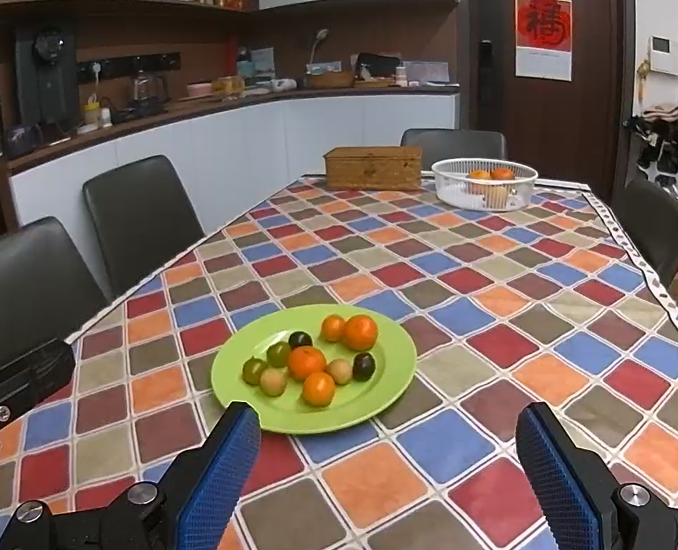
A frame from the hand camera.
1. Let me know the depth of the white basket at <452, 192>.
37.2 inches
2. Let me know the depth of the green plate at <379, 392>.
15.9 inches
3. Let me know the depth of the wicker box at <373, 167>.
43.3 inches
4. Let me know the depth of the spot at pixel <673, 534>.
2.1 inches
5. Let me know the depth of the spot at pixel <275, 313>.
21.3 inches
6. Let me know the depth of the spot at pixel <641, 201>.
29.5 inches
